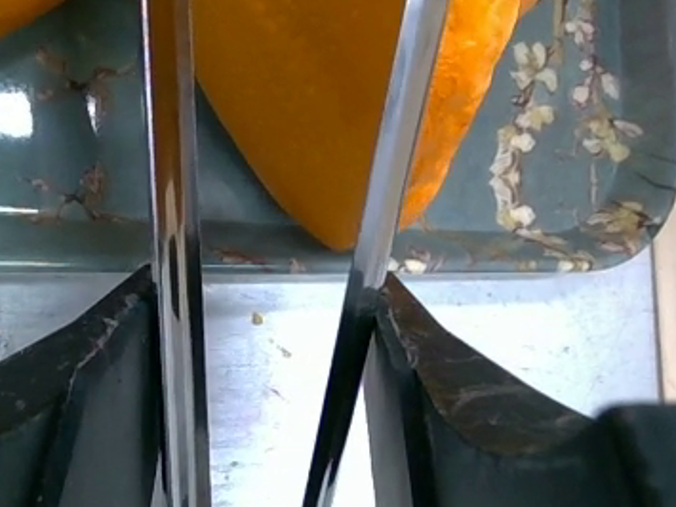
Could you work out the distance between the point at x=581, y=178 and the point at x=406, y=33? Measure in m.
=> 0.149 m
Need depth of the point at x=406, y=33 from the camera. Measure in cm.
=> 10.3 cm
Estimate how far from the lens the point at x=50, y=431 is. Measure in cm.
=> 7.8 cm
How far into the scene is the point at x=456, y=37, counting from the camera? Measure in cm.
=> 11.6 cm
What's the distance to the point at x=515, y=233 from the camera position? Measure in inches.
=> 8.6 in
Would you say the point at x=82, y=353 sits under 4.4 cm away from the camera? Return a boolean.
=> False
